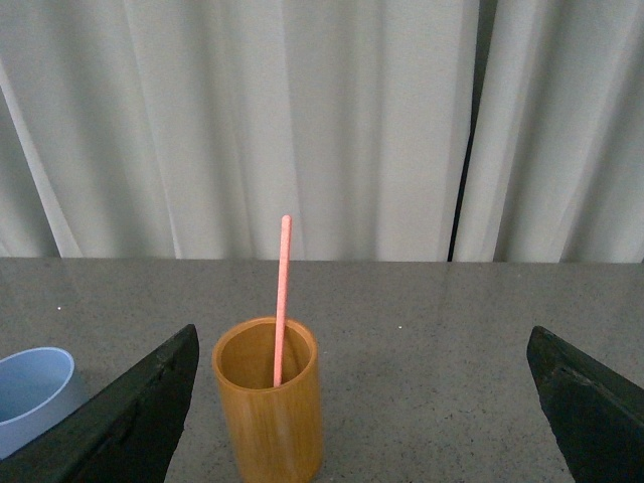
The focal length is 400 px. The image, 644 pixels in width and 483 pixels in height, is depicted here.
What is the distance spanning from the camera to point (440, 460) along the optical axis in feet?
1.178

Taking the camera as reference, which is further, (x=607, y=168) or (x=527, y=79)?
(x=607, y=168)

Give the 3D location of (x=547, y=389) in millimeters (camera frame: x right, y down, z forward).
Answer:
(52, 33, 91)

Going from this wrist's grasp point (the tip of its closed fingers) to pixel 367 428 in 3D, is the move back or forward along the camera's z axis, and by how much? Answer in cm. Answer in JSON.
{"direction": "forward", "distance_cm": 28.8}

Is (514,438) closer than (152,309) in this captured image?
Yes

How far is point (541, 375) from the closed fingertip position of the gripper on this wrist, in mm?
45

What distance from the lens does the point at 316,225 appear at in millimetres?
635

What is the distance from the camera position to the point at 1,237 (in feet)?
2.197

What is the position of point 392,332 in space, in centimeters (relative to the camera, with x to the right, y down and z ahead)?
(8.9, 10.9, 50.9)

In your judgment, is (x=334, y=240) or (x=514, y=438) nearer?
(x=514, y=438)

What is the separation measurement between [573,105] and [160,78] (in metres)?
0.551

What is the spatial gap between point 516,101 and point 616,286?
31.5 centimetres

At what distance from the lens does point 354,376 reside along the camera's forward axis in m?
0.445

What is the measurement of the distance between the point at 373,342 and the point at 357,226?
230 mm

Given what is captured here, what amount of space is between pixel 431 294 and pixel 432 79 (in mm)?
290

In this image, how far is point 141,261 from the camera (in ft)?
2.186

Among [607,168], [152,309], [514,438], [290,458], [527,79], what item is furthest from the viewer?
[607,168]

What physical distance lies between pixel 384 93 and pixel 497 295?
0.324 m

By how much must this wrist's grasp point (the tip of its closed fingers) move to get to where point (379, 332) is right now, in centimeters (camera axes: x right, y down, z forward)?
(6.5, 8.7, 40.9)

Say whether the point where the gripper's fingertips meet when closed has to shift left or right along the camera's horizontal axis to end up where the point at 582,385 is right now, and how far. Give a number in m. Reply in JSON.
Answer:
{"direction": "right", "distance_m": 0.045}

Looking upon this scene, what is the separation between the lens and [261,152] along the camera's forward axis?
0.575 m

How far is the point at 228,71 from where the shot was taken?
0.553m

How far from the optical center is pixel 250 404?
10.78 inches

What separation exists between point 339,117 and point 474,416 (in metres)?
0.408

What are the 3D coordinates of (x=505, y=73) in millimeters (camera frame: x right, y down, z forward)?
(232, -219, 504)

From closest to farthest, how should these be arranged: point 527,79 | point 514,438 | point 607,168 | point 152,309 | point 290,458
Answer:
1. point 290,458
2. point 514,438
3. point 527,79
4. point 152,309
5. point 607,168

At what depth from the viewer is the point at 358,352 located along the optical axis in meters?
0.478
